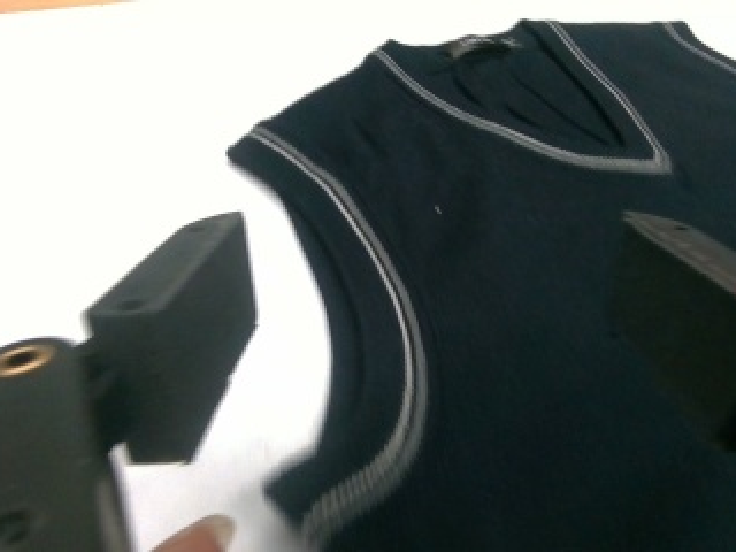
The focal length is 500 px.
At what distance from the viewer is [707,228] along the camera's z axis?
0.230m

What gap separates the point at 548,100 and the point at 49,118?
0.909 ft

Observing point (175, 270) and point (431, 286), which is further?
point (431, 286)

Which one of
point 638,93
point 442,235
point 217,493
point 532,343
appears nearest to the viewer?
point 217,493

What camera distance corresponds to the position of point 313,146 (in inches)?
9.91

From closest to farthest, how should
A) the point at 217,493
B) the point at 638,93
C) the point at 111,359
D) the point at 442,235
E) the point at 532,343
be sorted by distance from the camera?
the point at 111,359
the point at 217,493
the point at 532,343
the point at 442,235
the point at 638,93

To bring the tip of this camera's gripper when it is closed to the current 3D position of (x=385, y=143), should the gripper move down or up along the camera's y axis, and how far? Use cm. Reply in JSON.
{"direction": "up", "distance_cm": 6.4}

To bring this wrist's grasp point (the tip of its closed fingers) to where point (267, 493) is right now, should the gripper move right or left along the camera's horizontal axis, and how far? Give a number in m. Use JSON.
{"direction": "left", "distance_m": 0.043}

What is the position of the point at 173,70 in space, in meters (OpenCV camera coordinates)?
(-0.114, -0.121, 0.303)

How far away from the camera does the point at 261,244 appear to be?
8.46 inches

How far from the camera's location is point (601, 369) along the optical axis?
17.7cm

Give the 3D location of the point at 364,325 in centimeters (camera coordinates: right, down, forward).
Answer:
(-0.1, 1.8, 18.4)

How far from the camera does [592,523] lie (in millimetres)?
145

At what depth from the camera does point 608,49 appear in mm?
359

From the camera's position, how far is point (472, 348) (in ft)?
0.591

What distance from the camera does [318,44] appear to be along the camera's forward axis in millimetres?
339

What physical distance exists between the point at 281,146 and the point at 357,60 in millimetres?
115

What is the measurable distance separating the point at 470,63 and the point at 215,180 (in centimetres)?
19.1

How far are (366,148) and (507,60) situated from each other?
148 mm

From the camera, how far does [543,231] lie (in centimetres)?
22.3

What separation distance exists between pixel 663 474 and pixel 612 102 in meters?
0.242

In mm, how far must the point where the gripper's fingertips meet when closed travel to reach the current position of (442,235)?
114

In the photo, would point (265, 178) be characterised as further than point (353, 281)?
Yes

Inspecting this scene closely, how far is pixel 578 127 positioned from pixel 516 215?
9.6 centimetres

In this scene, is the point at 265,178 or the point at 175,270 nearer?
the point at 175,270

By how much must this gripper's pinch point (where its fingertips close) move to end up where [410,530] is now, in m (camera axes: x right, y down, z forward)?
(-0.001, 0.078, 0.036)

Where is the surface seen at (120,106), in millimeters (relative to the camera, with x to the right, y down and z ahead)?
(-130, -90, 274)
